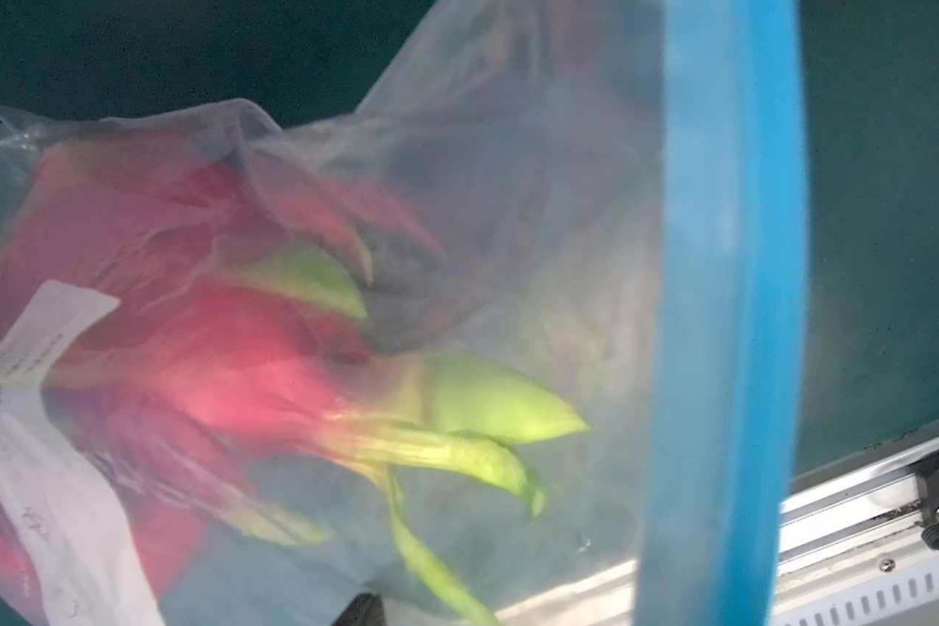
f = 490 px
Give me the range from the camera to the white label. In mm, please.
roughly 155 millimeters
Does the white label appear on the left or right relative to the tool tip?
left
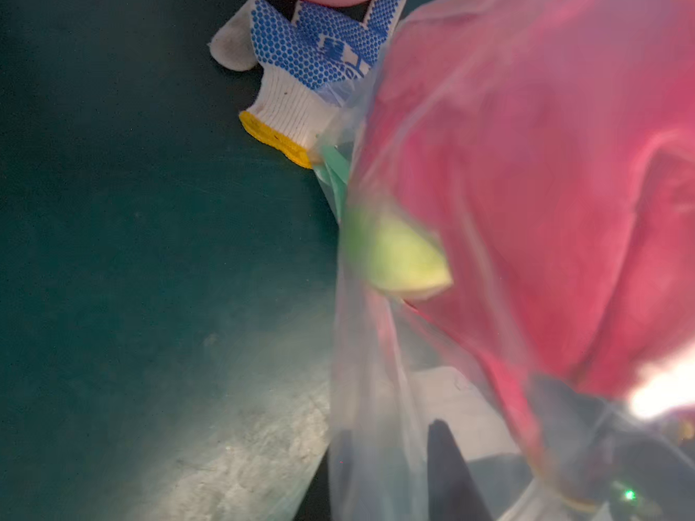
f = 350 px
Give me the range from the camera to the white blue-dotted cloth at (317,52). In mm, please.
roughly 259 millimeters
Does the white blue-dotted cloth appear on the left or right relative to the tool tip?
left
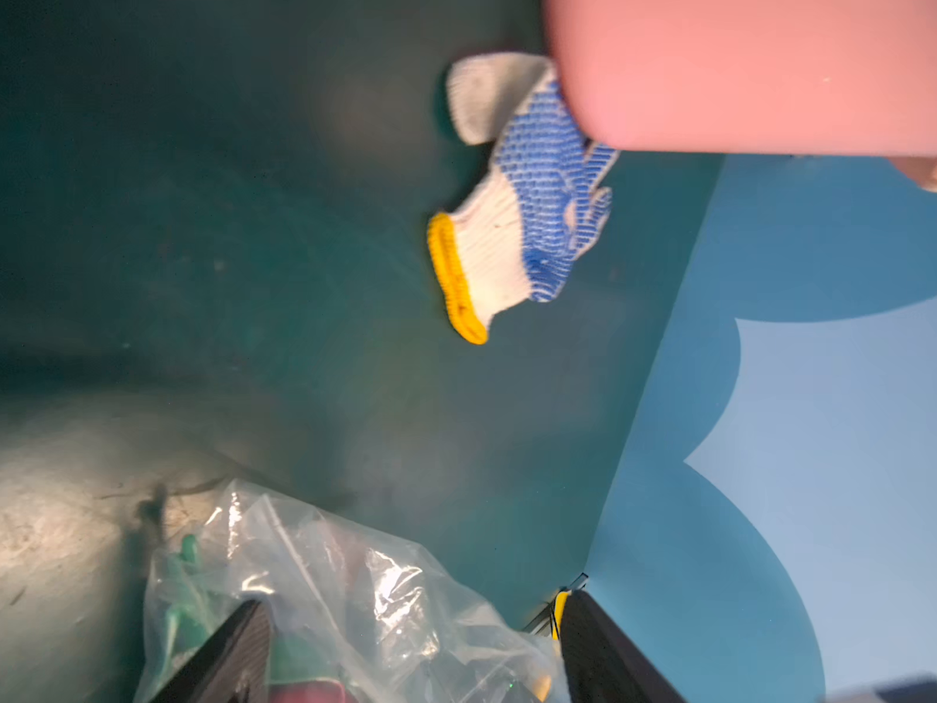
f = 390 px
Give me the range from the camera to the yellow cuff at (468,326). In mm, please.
roughly 212 millimeters
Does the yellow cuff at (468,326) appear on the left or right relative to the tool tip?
right
